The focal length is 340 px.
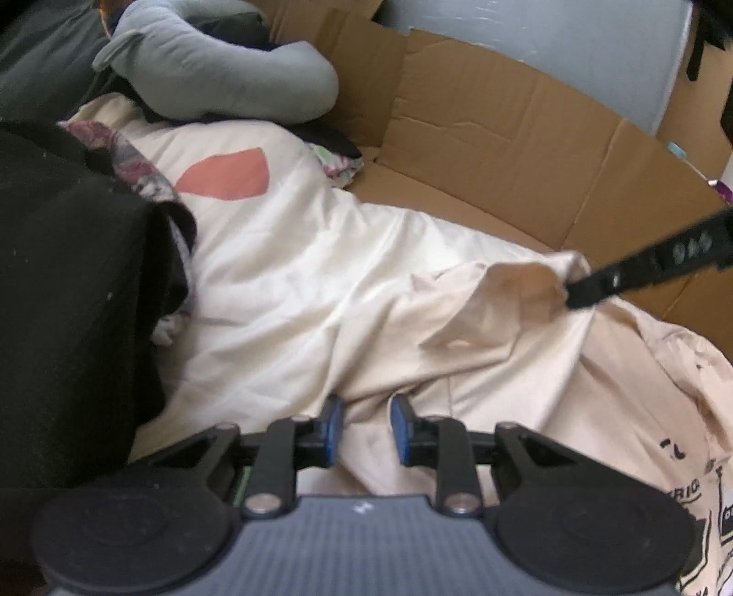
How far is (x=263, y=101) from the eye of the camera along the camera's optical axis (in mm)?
265

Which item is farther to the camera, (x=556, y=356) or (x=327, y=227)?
(x=327, y=227)

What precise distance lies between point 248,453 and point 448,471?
0.06m

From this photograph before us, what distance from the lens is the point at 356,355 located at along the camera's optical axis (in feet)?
0.55

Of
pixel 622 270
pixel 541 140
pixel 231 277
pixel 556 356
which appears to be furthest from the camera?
pixel 541 140

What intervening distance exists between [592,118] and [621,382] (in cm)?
32.6

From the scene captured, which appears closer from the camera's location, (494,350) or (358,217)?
(494,350)

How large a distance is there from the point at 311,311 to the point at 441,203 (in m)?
0.31

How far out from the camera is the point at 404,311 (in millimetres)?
172

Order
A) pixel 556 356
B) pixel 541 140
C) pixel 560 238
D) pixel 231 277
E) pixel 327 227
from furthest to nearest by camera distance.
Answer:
pixel 560 238 → pixel 541 140 → pixel 327 227 → pixel 231 277 → pixel 556 356

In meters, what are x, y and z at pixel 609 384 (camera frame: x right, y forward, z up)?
(0.171, 0.186, -0.047)

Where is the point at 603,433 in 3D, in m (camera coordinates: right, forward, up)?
(0.160, 0.174, -0.077)

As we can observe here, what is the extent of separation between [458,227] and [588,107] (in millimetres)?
261

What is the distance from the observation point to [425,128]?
1.381 ft

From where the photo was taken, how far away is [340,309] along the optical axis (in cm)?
20.5

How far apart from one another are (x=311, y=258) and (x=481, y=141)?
12.62 inches

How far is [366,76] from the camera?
398mm

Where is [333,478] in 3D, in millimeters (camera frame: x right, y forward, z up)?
(-15, 141, -74)

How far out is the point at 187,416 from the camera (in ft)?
0.48

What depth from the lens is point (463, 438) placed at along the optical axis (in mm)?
87

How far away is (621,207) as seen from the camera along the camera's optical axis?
0.34m

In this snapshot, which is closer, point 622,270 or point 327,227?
point 622,270
